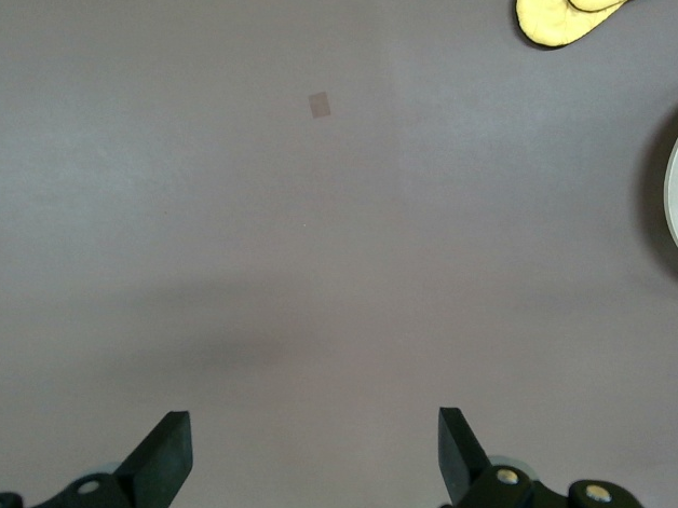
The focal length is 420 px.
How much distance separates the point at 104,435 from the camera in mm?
622

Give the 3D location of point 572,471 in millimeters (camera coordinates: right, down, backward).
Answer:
(352, 328, -616)

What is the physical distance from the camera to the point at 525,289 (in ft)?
1.892

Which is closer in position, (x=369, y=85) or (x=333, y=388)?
(x=369, y=85)

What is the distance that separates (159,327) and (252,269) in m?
0.161

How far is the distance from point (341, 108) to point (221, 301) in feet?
1.014

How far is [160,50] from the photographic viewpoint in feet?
1.774

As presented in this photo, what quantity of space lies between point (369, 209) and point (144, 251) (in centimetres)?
31.7

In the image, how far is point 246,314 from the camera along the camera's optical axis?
589mm

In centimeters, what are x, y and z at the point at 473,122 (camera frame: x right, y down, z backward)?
(17.6, -17.2, -54.6)

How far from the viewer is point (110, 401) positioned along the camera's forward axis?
0.614 meters

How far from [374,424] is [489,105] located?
47.3cm

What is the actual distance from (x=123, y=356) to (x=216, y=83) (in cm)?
40.5

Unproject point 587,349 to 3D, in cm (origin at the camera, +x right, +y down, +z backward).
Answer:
(35.5, 13.7, -58.7)

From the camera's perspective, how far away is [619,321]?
0.581 meters

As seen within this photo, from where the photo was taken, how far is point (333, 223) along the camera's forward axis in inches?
22.32

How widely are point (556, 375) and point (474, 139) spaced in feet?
1.170

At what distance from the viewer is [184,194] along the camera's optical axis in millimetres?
567

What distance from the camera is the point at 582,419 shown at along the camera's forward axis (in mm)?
603

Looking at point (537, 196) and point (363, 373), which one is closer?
point (537, 196)

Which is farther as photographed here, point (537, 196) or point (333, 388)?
point (333, 388)
